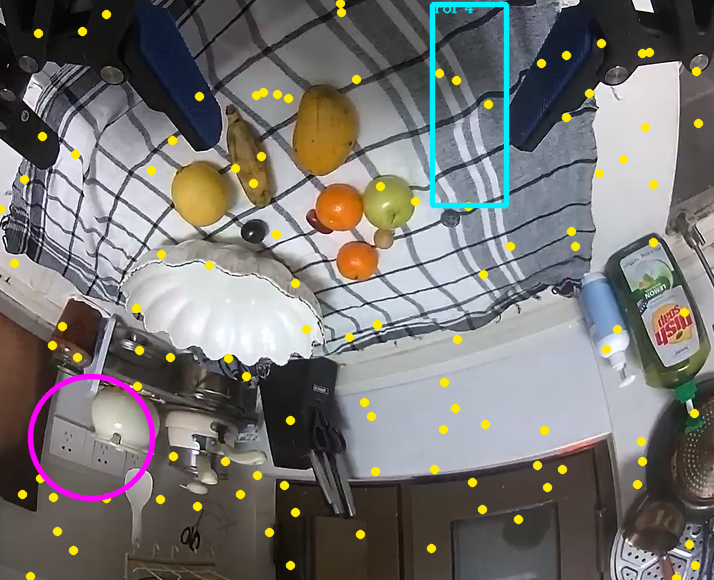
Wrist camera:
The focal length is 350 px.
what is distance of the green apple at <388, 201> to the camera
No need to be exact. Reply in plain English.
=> Maybe 12 inches.
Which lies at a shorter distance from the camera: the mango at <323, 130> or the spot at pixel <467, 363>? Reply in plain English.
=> The mango at <323, 130> is closest.
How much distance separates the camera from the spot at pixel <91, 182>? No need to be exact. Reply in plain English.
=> Maybe 12 inches.
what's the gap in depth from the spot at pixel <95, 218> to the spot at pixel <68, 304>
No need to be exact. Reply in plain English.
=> Close to 8 inches.
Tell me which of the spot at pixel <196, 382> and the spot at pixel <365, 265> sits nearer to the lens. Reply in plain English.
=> The spot at pixel <365, 265>, it seems.
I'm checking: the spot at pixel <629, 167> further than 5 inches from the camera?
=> Yes.
